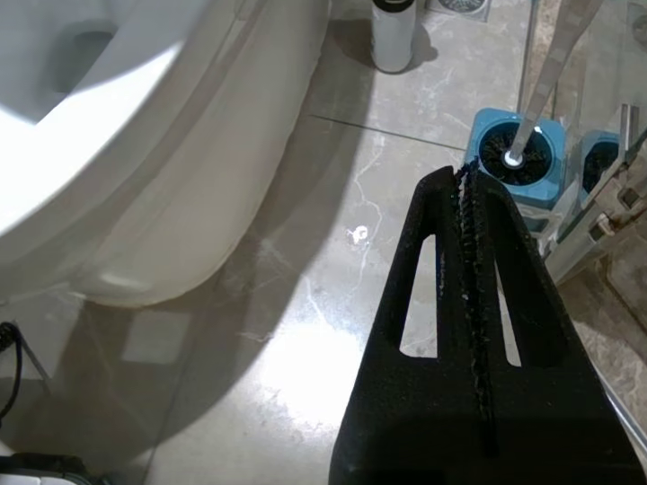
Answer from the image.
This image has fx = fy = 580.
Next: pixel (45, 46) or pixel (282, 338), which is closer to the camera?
pixel (45, 46)
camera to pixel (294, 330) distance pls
approx. 71.2 cm
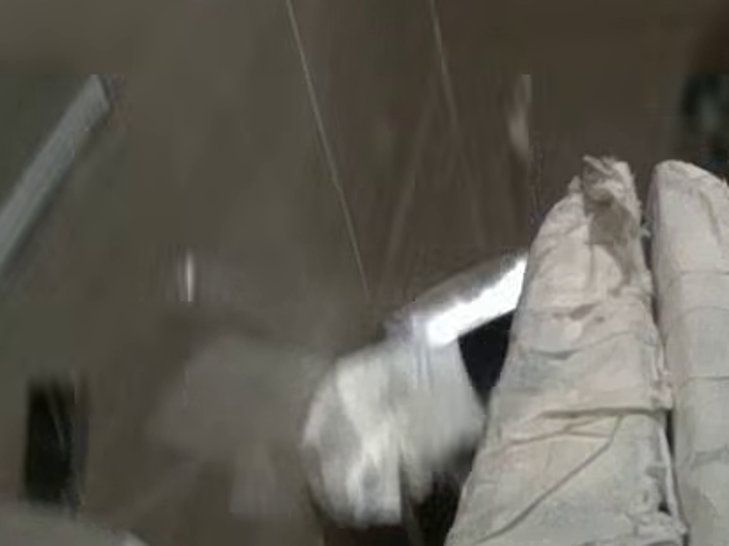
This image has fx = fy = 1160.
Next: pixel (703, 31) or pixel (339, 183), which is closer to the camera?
pixel (339, 183)
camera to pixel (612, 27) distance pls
approx. 98.9 cm
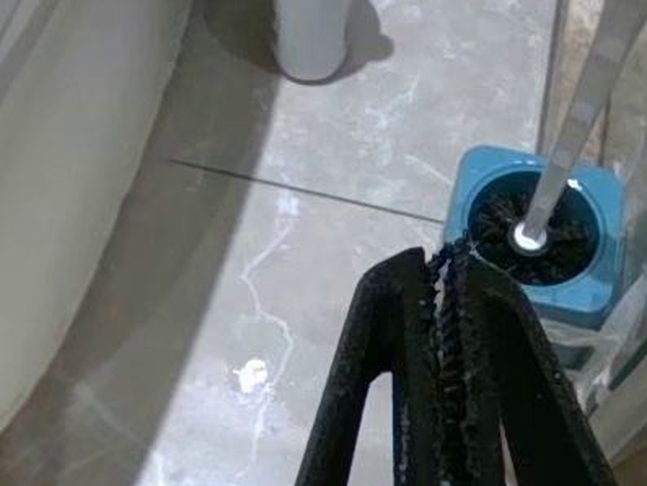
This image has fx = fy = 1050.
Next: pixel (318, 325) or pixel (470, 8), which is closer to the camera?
pixel (318, 325)
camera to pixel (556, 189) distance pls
approx. 57.8 cm
